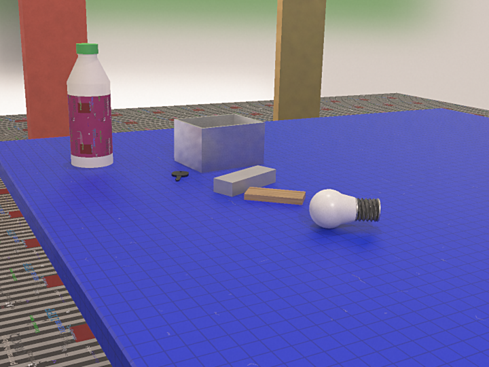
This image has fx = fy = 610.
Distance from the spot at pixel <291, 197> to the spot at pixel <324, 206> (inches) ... 4.1
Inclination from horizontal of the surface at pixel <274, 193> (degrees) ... 1
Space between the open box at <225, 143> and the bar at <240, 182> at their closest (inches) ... 2.3
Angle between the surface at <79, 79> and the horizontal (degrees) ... 64
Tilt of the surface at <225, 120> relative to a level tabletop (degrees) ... 90
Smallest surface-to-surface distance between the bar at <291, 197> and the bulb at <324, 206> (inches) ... 2.3
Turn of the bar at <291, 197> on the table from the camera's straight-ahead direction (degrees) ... 78
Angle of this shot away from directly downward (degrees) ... 74
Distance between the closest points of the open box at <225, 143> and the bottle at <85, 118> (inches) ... 3.6
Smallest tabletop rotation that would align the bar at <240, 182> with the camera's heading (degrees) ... 39
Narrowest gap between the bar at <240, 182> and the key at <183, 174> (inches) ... 2.5
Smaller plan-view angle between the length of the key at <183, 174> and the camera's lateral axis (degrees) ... 88
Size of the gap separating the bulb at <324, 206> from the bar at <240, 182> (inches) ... 4.9
